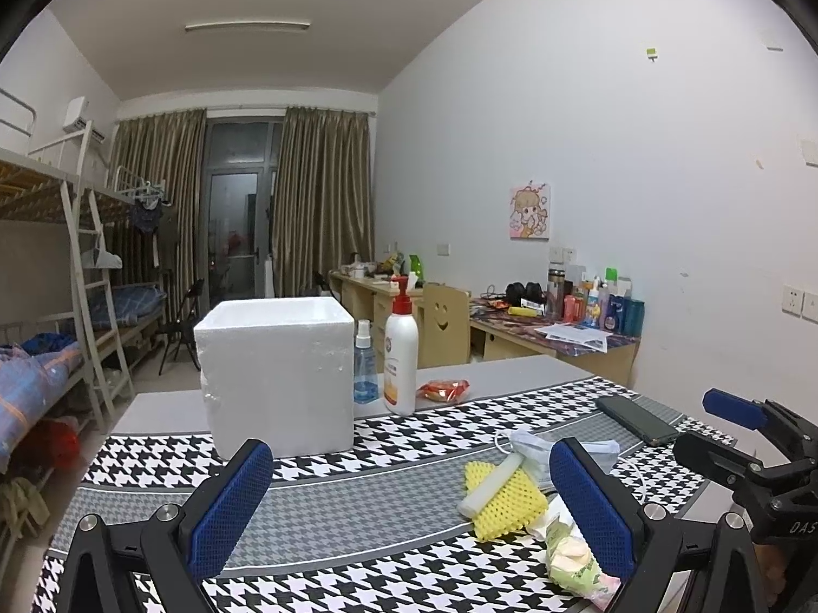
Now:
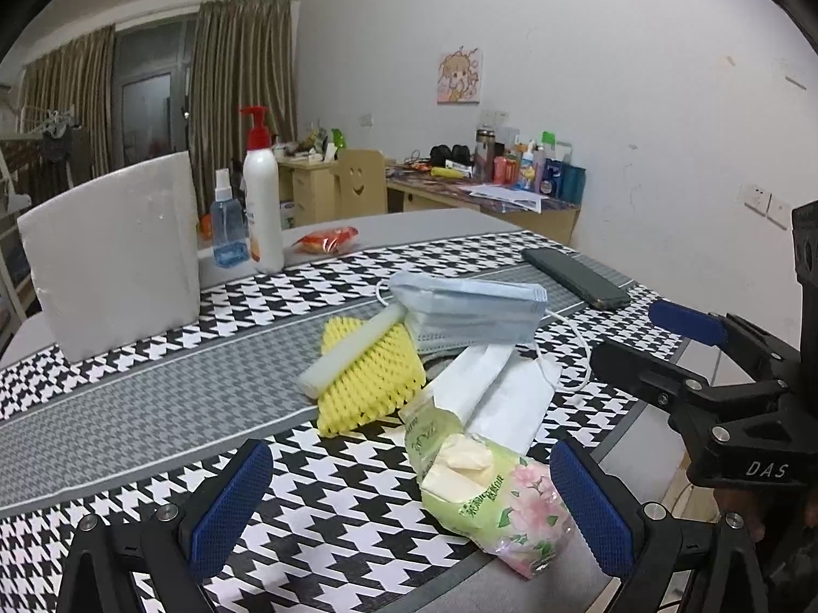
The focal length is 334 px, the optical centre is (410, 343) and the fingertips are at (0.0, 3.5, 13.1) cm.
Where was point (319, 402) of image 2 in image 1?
[473, 520]
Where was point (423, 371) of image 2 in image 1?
[546, 501]
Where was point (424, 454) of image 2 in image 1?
[549, 549]
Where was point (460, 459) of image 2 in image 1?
[569, 550]
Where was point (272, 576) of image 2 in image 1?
out of view
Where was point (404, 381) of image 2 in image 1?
[535, 508]
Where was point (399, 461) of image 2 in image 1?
[527, 555]
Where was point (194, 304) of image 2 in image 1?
[352, 437]
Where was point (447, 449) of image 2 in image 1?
[562, 546]
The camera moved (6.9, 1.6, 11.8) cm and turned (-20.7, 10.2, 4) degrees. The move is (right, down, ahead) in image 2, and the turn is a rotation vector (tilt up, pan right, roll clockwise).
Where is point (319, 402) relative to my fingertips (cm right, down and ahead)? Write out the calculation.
In image 1: (473, 520)
Lens distortion: too large to triangulate
Depth by eye ≈ 19.9 cm
Right of the camera ≈ -5.6 cm
Down from the camera ≈ 3.6 cm
From the fingertips = (right, down, depth) - fingertips = (-5.6, 3.6, 19.9) - (0.0, 3.5, 13.1) = (-5.6, 0.1, 6.8) cm
Between the fingers? no
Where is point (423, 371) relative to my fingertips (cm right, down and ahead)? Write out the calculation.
In image 1: (546, 501)
Lens distortion: too large to triangulate
Depth by eye ≈ 18.5 cm
Right of the camera = (x - centre x) · depth / focal length = (423 - 410) · 18.5 / 334 = 0.7 cm
Down from the camera = (y - centre y) · depth / focal length = (371 - 343) · 18.5 / 334 = 1.6 cm
From the fingertips = (right, down, depth) - fingertips = (0.7, 1.6, 18.5) - (0.0, 3.5, 13.1) = (0.7, -1.9, 5.4) cm
Between the fingers? no
